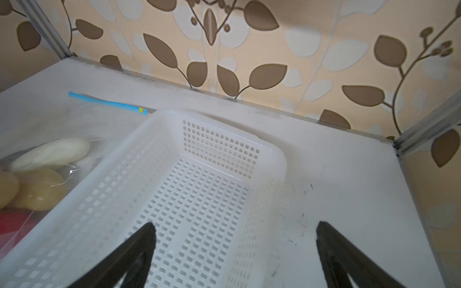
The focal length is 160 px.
<question>How far off is the food located at (45, 199) from whoever took this picture? Report lengths in centimetres. Round it. Return JSON.</question>
<answer>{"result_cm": 27}</answer>
<question>How much lateral travel brings the tool tip in line with the food located at (45, 199)? Report lengths in centimetres. Round it. Return JSON. Use signs: + is right.</question>
<answer>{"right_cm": -32}</answer>
